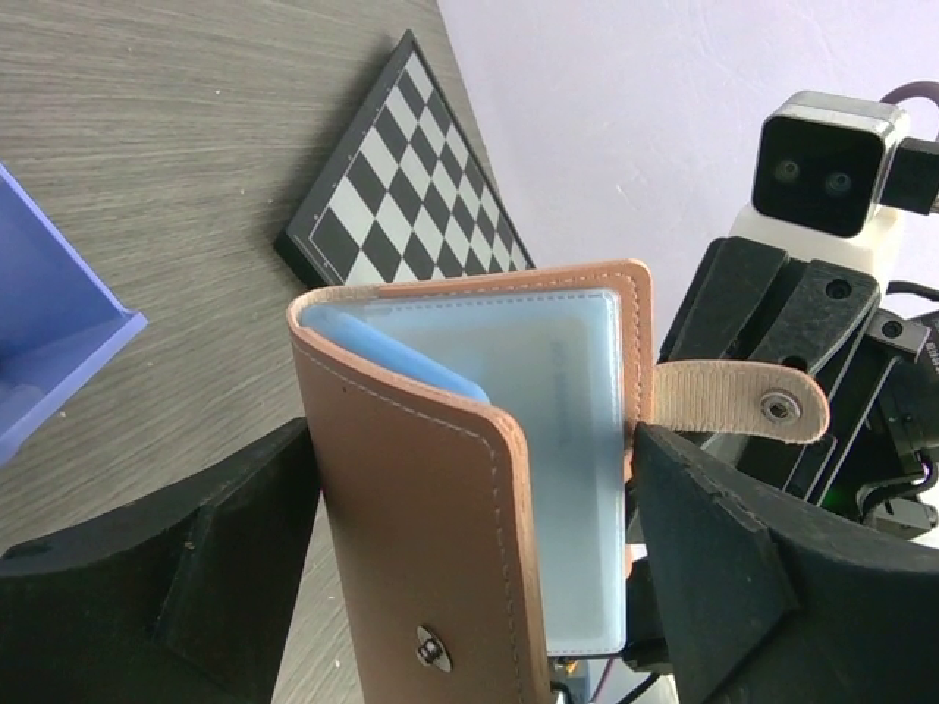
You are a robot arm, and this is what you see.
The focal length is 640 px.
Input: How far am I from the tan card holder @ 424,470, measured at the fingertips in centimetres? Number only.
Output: 4.3
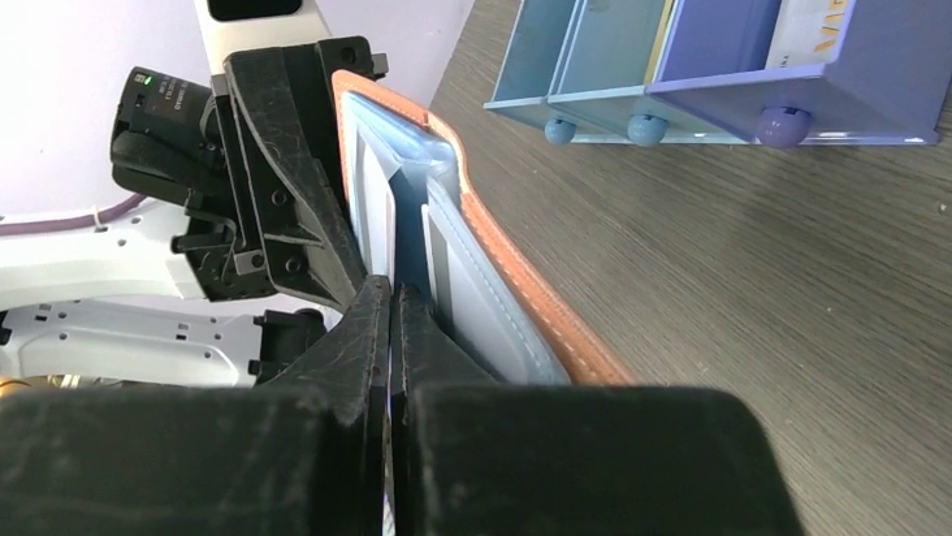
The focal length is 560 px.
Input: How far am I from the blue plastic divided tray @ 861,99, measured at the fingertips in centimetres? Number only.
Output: 17.5
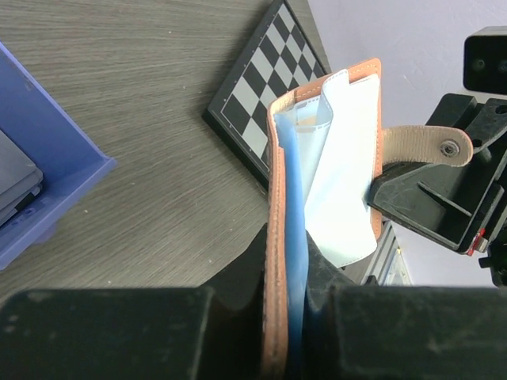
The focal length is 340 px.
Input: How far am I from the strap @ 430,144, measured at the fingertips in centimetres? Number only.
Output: 9.4
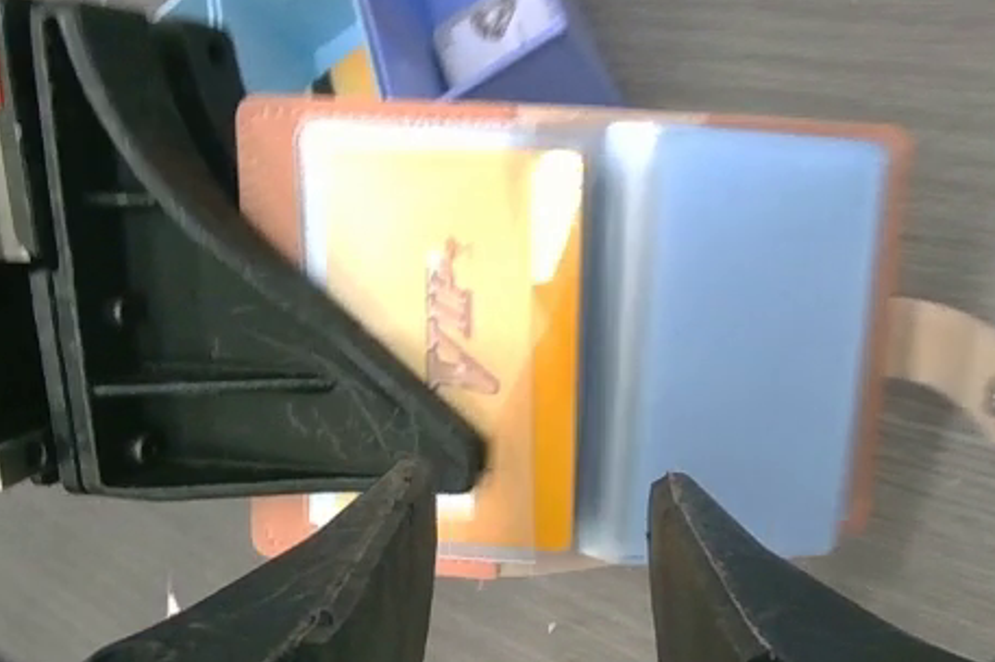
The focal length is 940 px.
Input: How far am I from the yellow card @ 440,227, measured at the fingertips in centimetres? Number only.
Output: 6.6
